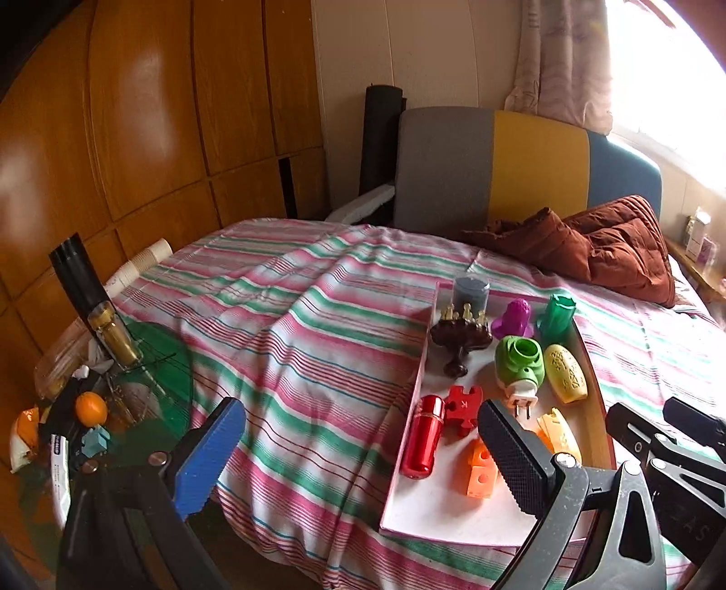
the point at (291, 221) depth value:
27.9 in
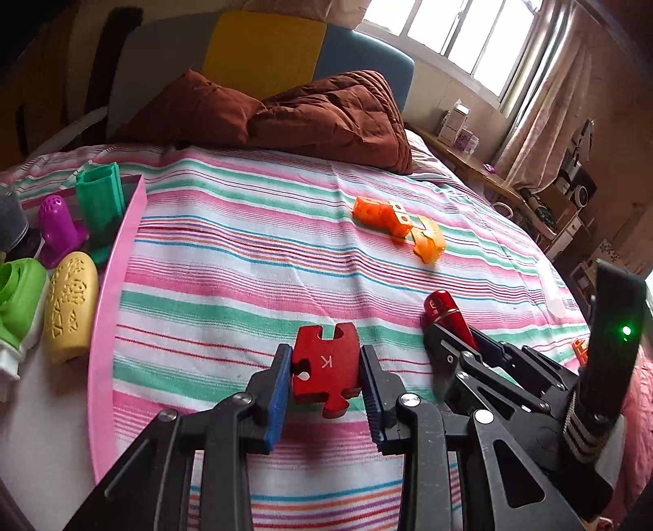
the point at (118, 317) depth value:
4.3 in
